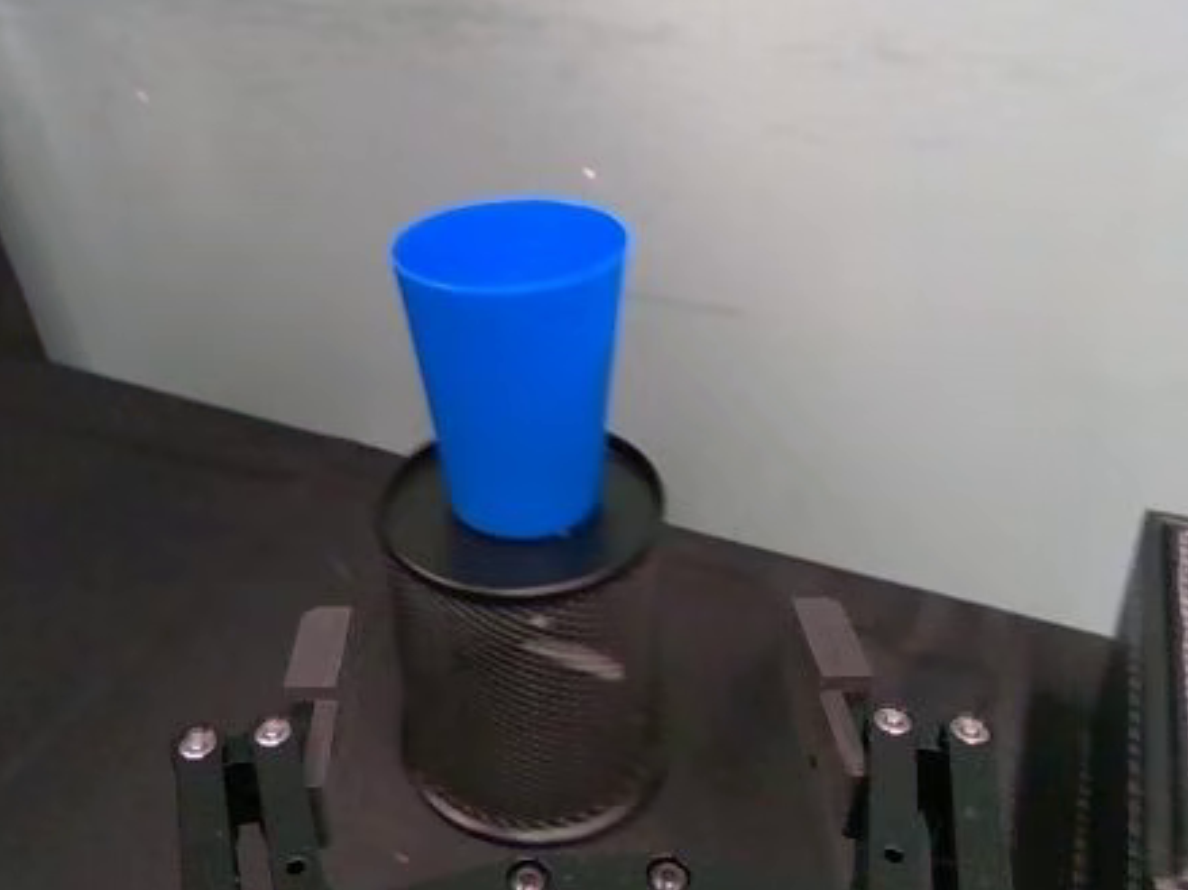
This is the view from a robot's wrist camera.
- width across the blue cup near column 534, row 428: 4.9 cm
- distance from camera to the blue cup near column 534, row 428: 27.6 cm
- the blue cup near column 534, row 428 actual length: 9.5 cm
